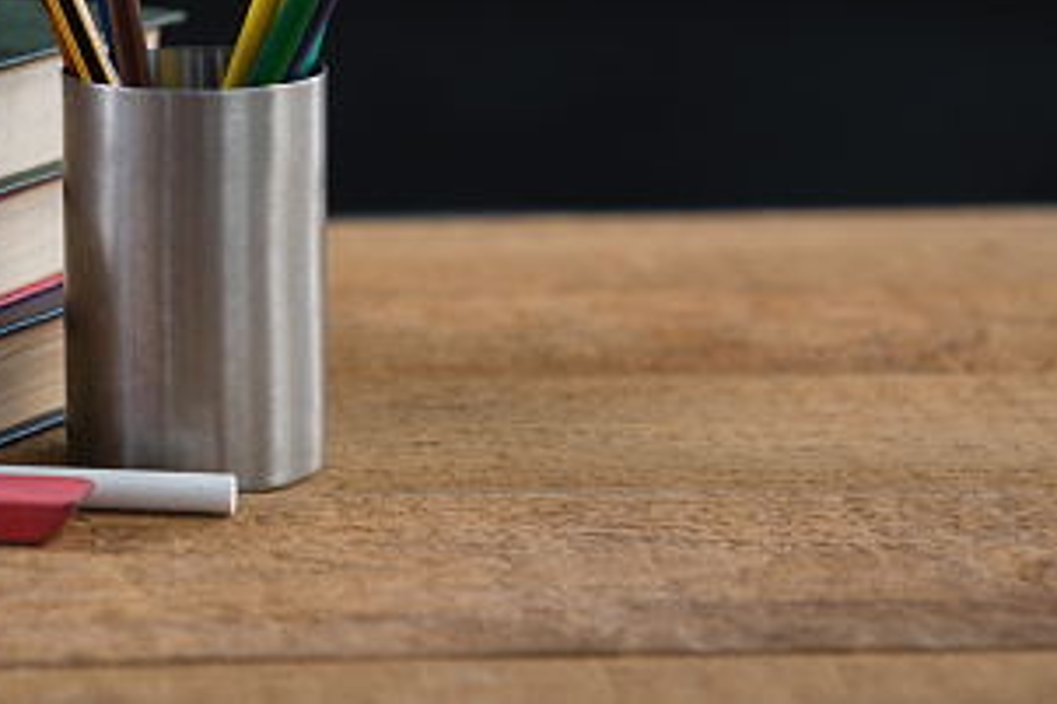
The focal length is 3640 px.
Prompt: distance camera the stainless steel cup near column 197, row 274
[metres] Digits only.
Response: 0.868

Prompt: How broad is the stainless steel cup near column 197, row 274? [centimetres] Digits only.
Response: 6.1

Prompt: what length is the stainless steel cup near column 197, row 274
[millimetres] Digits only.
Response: 100

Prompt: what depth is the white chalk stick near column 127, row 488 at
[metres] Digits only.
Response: 0.857

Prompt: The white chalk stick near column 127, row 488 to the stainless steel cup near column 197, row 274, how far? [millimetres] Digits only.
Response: 54

